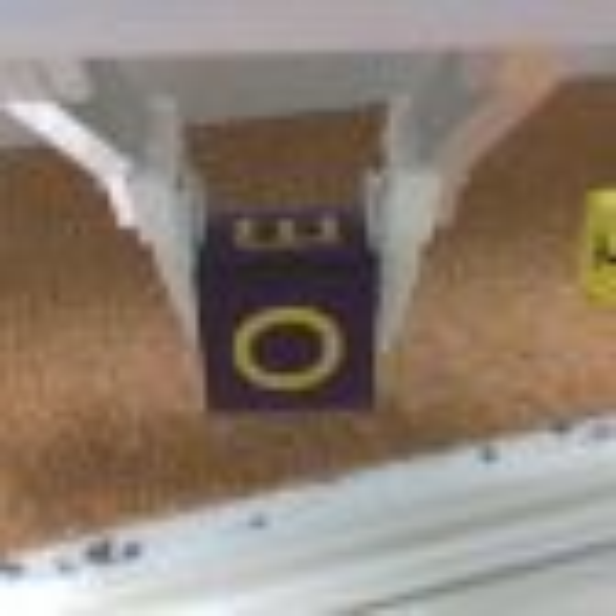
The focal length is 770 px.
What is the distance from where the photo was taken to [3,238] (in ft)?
1.077

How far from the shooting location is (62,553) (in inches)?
7.37

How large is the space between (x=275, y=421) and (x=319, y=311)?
65mm

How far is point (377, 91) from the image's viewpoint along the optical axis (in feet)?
1.644

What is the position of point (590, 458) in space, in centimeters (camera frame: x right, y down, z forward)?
(7.6, 4.2, 21.6)

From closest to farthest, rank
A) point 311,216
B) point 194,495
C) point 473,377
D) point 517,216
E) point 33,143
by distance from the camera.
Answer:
point 311,216 < point 194,495 < point 473,377 < point 517,216 < point 33,143

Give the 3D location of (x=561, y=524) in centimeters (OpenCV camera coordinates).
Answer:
(6.2, 5.5, 19.7)

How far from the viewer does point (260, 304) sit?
15.8 centimetres

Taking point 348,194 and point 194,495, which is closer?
point 194,495

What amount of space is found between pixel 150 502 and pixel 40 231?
0.598 feet

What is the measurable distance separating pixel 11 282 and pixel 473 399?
7.05 inches

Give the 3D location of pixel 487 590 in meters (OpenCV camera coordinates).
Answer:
(0.040, 0.066, 0.182)

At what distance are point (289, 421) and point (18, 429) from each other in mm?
76

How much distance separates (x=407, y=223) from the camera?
14.9 centimetres

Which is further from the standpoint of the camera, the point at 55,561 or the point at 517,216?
the point at 517,216

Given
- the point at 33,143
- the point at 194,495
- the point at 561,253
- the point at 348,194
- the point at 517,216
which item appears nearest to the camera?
the point at 194,495

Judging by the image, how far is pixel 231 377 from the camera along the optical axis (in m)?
0.167

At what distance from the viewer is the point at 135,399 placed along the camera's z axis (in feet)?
0.742

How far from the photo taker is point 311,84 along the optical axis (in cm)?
48.7

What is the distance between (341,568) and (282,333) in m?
0.065

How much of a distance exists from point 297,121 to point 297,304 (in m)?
0.318

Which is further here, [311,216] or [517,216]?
[517,216]

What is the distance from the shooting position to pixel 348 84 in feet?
1.617
